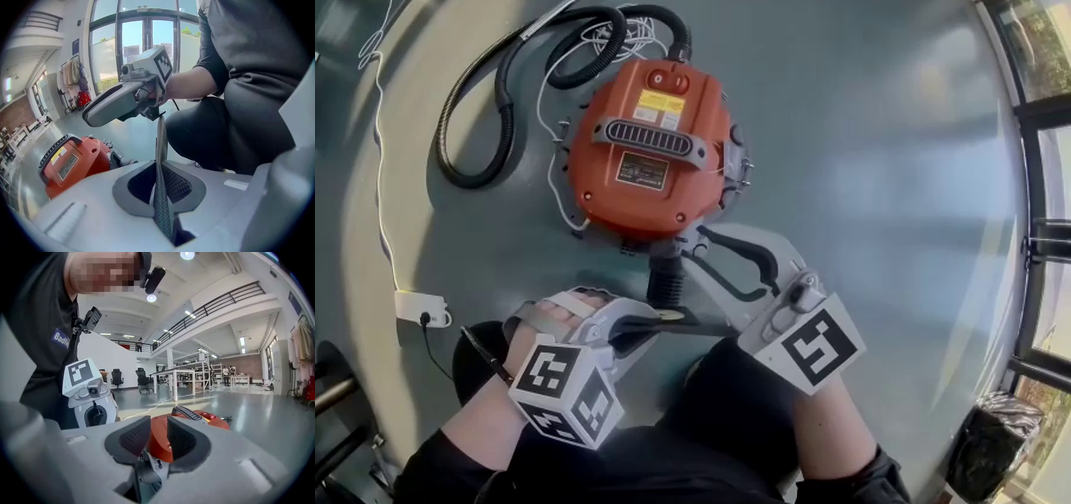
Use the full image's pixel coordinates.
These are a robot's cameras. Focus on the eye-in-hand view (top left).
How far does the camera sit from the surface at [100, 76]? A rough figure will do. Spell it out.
one hundred sixty-one centimetres

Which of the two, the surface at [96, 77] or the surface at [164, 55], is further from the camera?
the surface at [96, 77]

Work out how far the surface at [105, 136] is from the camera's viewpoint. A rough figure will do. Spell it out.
eighty-one centimetres

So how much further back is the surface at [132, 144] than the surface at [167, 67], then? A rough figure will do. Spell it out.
fifty-nine centimetres

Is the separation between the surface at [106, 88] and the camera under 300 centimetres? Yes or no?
yes

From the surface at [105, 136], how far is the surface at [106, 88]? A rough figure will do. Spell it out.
one hundred eighty-five centimetres

